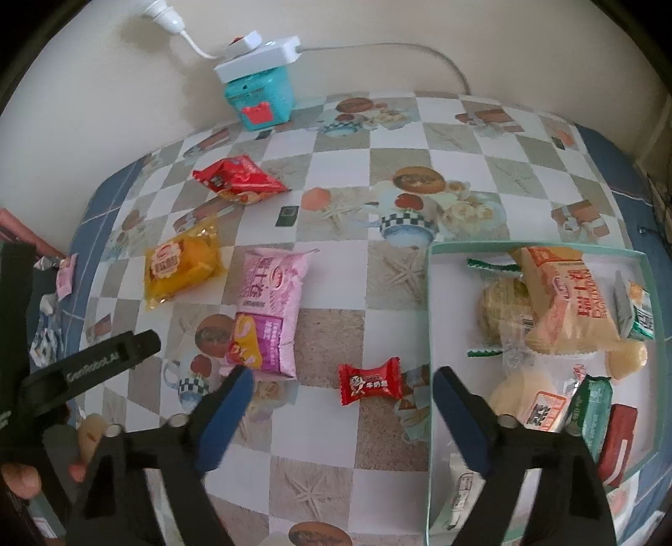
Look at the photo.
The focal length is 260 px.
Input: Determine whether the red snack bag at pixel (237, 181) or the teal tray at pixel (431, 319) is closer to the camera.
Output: the teal tray
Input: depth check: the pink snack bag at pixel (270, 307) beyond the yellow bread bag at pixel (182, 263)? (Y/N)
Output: N.
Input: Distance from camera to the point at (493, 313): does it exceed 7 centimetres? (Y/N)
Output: Y.
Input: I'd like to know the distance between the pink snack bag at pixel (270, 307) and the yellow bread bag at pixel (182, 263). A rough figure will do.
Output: I'd say 10 centimetres.
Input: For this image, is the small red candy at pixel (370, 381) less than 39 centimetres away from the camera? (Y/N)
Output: Y.
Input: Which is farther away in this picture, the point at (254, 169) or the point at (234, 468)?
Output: the point at (254, 169)
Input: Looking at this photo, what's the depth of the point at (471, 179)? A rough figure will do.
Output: It's roughly 22 centimetres from the lens.
